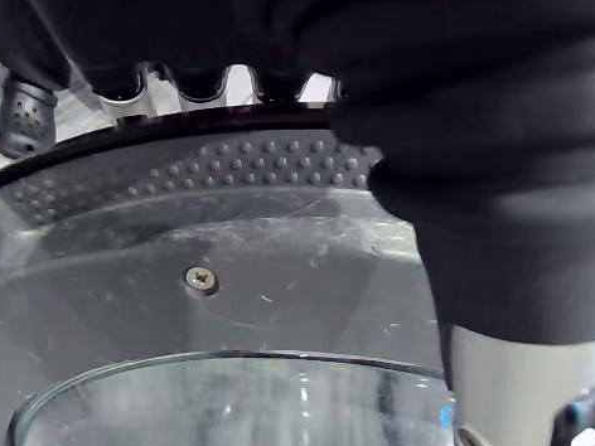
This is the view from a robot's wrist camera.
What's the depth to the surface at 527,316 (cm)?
Somewhere near 5.8 centimeters.

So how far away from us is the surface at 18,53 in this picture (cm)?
The depth is 66.9 centimeters.

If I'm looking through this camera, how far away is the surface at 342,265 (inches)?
4.5 inches or so.

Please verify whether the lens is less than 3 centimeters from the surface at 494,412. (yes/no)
No.

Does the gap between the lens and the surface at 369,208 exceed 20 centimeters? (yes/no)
No.

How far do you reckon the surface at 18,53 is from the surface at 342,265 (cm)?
Roughly 81.5 centimeters in a straight line.

